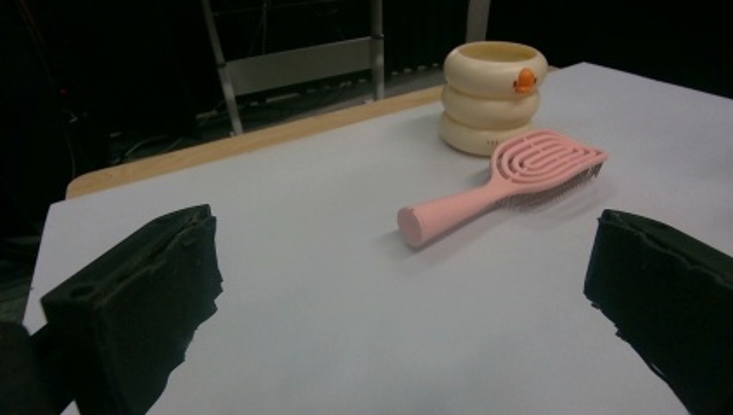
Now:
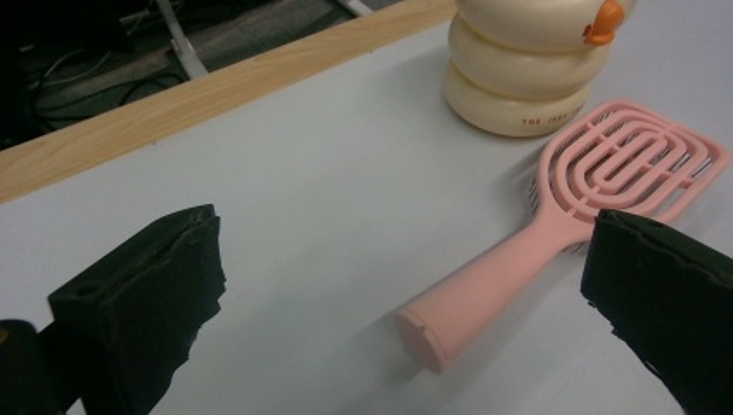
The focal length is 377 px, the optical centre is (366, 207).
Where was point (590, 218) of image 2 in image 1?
[520, 181]
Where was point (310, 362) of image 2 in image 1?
[347, 249]
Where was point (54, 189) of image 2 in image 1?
[189, 171]
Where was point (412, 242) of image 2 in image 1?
[413, 201]
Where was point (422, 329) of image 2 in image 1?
[412, 210]
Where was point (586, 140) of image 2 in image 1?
[521, 146]
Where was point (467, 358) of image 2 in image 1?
[442, 251]
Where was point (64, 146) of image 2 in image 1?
[188, 157]
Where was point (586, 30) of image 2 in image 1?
[514, 83]
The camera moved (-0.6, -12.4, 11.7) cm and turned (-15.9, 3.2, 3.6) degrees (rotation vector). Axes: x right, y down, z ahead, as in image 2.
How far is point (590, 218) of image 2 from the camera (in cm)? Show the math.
Same point in image 1: (520, 181)
Lens distortion: small
Without the rotation = (520, 181) rotated by (15.9, -3.2, -3.6) degrees = (499, 63)
Shift in y = 63 - 218 = -155 px
Pixels from centre = 63 - 207 = -144 px
Depth = (focal length * move down - pixels from centre * move ahead) / shift = (377 * (-12.4) - (-144) * 11.7) / (-155) = (-4674.8 - (-1684.8)) / (-155) = -2990 / (-155) = 19.3 cm
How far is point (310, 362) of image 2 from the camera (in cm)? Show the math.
Same point in image 1: (347, 249)
Lens distortion: small
Without the rotation = (347, 249) rotated by (15.9, -3.2, -3.6) degrees = (325, 145)
Shift in y = 145 - 362 = -217 px
Pixels from centre = 145 - 207 = -62 px
Depth = (focal length * move down - pixels from centre * move ahead) / shift = (377 * (-12.4) - (-62) * 11.7) / (-217) = (-4674.8 - (-725.4)) / (-217) = -3949.4 / (-217) = 18.2 cm
